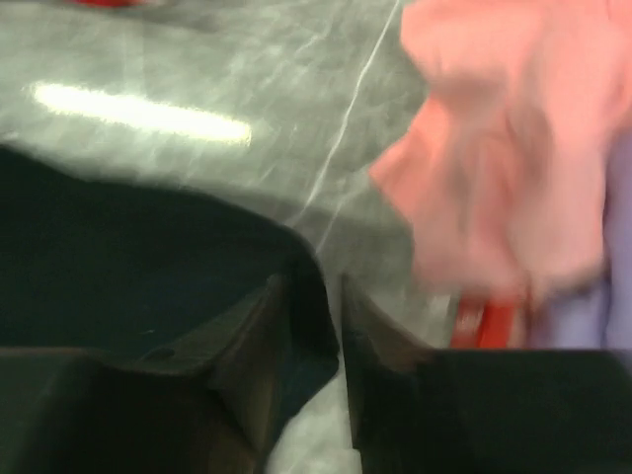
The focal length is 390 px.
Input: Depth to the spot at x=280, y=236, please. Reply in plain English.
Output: I'd estimate 26.0 cm.
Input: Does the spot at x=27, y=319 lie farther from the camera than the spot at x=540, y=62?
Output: Yes
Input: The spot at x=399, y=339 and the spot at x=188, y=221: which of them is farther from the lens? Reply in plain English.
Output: The spot at x=188, y=221 is the farther one.
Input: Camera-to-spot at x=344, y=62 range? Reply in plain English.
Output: Somewhere near 24.1 cm.
